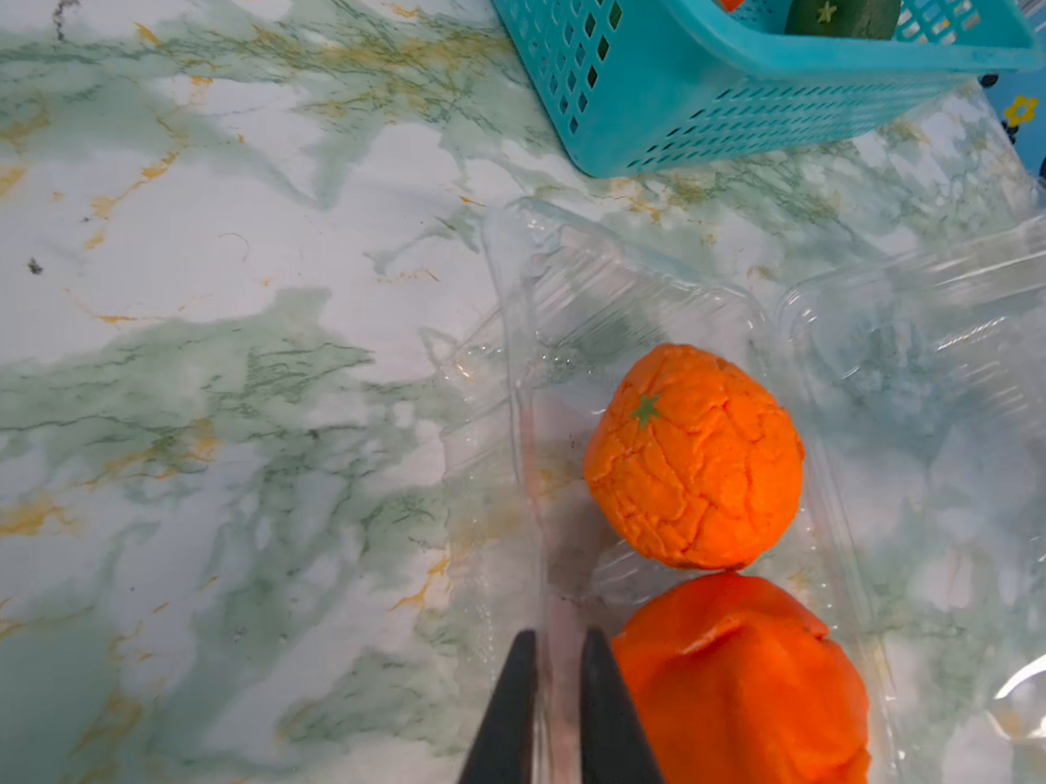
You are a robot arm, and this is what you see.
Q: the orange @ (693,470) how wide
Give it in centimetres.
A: Around 6.2 cm, I'd say.
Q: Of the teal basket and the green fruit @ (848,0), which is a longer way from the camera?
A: The green fruit, it's more distant.
